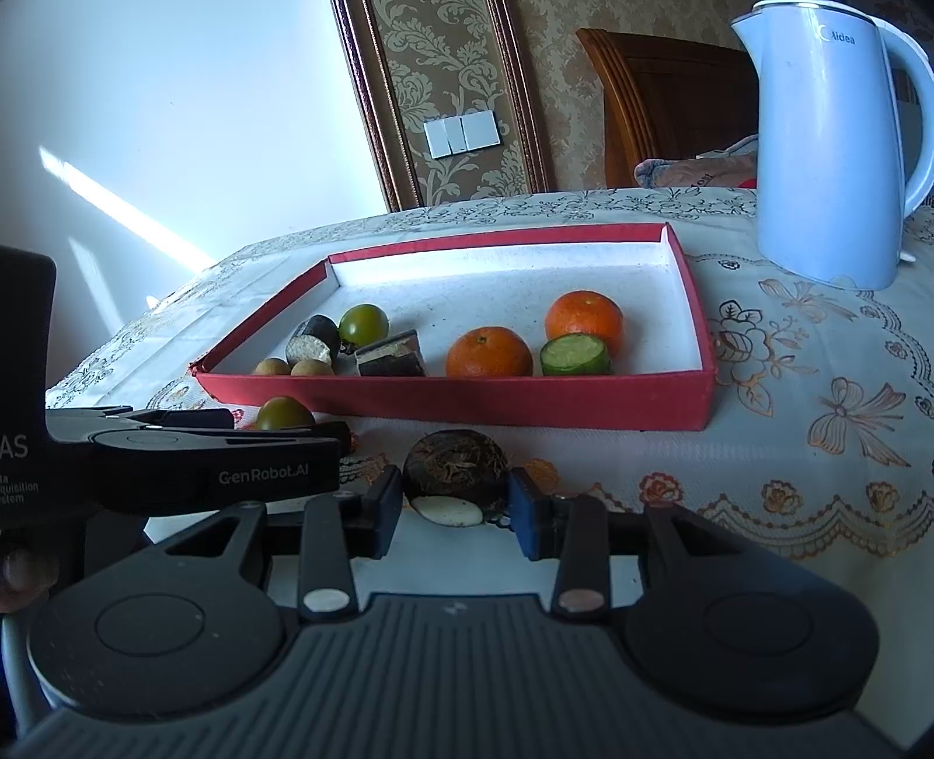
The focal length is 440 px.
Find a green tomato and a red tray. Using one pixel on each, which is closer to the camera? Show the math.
Green tomato: pixel (362, 324), depth ≈ 28.0 cm
Red tray: pixel (467, 408), depth ≈ 20.2 cm
Comparison: 20.2 < 28.0
Answer: red tray
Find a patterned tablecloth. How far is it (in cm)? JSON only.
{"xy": [818, 408], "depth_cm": 15.5}
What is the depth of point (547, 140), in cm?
102.7
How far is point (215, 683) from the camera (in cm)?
3.6
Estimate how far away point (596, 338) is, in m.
0.195
